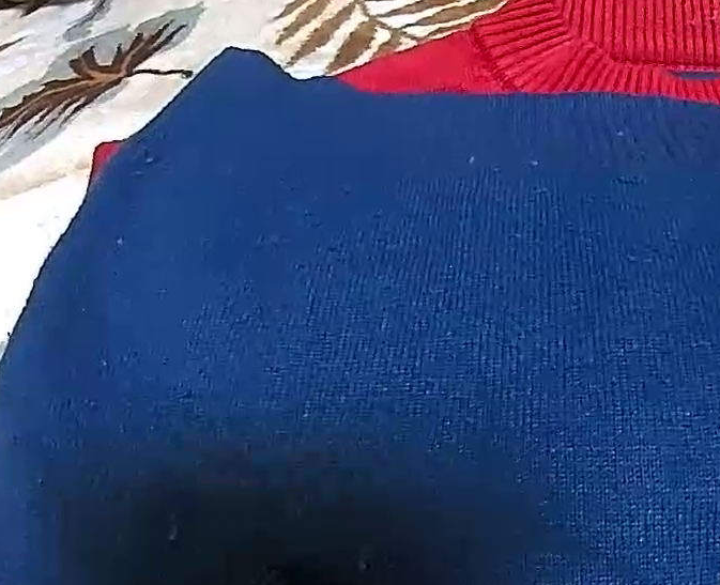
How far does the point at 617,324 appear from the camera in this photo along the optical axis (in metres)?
0.119

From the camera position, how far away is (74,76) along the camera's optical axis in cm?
31.4

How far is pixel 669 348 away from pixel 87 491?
0.384 feet

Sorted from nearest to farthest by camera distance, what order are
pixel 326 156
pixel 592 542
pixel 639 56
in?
pixel 592 542 < pixel 326 156 < pixel 639 56

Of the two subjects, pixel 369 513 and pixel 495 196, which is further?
pixel 495 196

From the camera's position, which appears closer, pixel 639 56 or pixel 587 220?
pixel 587 220

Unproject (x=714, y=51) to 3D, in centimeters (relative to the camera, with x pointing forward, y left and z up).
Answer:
(20.3, -12.1, 9.3)

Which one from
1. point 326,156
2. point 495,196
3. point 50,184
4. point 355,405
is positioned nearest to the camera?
point 355,405

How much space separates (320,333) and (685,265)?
0.077 meters

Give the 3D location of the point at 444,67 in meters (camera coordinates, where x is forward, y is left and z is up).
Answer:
(0.218, -0.026, 0.078)

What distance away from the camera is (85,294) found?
154mm

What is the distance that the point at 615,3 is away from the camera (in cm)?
21.2

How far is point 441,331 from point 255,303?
0.042 meters

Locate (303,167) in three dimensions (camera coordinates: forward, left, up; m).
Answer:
(0.174, 0.016, 0.033)

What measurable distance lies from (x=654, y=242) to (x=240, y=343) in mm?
90

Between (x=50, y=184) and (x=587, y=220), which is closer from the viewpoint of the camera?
(x=587, y=220)

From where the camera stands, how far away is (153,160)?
18.6 centimetres

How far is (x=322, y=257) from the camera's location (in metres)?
0.149

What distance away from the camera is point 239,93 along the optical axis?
8.19 inches

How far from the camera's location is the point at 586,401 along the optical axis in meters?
0.110

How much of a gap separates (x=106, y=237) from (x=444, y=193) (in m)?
0.089

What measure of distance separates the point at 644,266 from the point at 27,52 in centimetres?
40.9

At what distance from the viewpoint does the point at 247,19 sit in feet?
1.004
